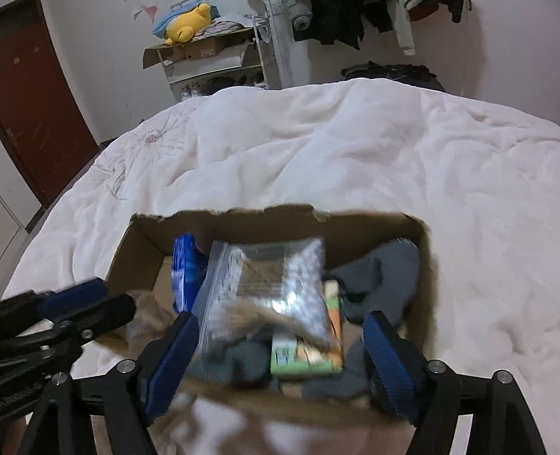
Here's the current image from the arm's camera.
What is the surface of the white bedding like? Soft, puffy and wrinkled
What's the distance from my viewpoint to the spot at (x=185, y=272)? 17.7 cm.
What is the distance between the point at (x=202, y=147) and the grey cloth at (x=382, y=280), measured point to point? 44.8 cm.
which is nearer, the open cardboard box at (x=252, y=222) or the spot at (x=268, y=288) The spot at (x=268, y=288).
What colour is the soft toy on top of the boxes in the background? The soft toy is yellow.
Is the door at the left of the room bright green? No, the door at the left is dark reddish-brown.
Need depth of the point at (x=353, y=174) from the camera. 28.7 cm.
